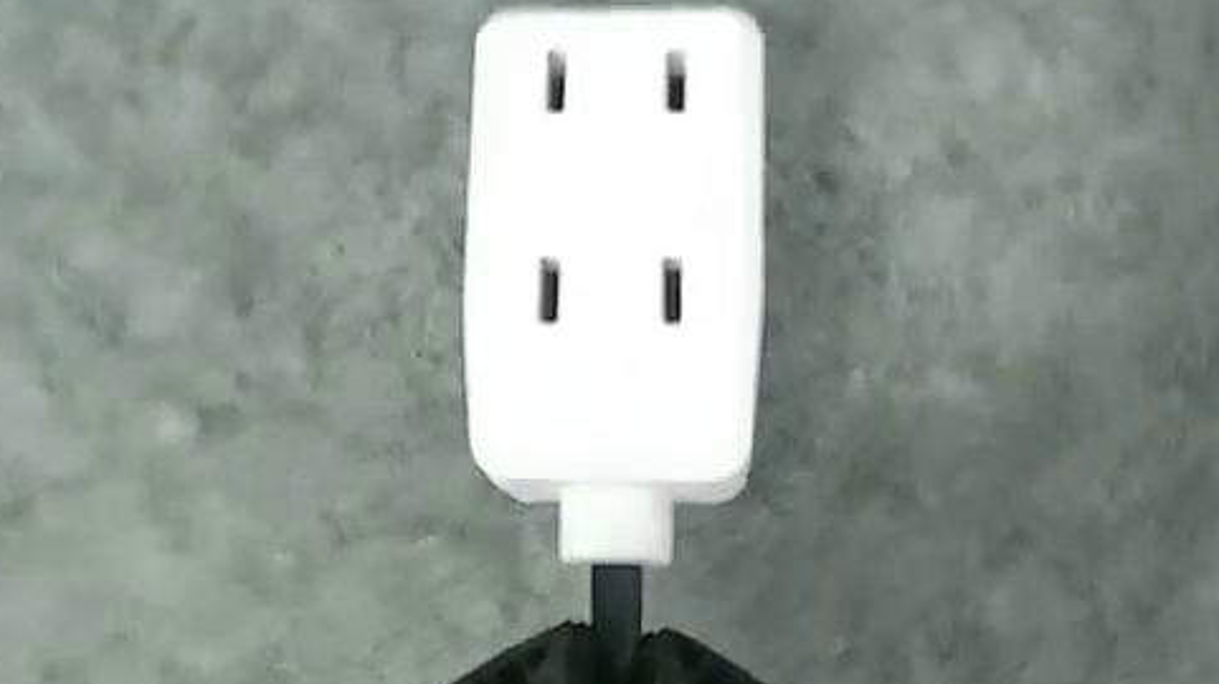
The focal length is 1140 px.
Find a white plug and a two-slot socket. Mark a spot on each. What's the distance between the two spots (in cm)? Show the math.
White plug: pixel (612, 249), depth ≈ 11.1 cm
Two-slot socket: pixel (556, 59), depth ≈ 11.3 cm
Offset across the image ≈ 2.0 cm
Depth offset = 11.3 - 11.1 = 0.2 cm
Straight-line distance = √(offset across the image² + depth offset²) = √(2.0² + 0.2²) = 2.0 cm
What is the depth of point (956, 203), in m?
0.14
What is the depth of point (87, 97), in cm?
12.3
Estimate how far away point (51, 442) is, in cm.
13.2
